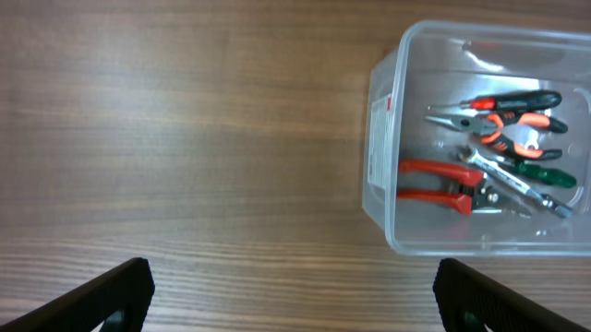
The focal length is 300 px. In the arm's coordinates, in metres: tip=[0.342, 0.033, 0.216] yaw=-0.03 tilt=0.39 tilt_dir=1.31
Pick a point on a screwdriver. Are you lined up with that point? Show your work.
Screwdriver: pixel (538, 100)
Where the gripper would land: (276, 180)
Gap right in the image ≈ 0.294 m
Gap up in the image ≈ 0.090 m
Image right, in the arm's axes = (cos(yaw), sin(yaw)) = (cos(-0.03), sin(-0.03)) = (1.000, -0.030)
Image up, in the arm's axes = (-sin(yaw), cos(yaw)) = (0.030, 1.000)
Move = gap right × image right + gap up × image up = 0.294 × (1.000, -0.030) + 0.090 × (0.030, 1.000) = (0.297, 0.081) m
Target = tip + move = (0.342, 0.033) + (0.297, 0.081) = (0.639, 0.114) m
Distance to move = √(0.297² + 0.081²) = 0.308 m
Lined up (within 0.02 m)? 0.308 ≥ 0.02, so no
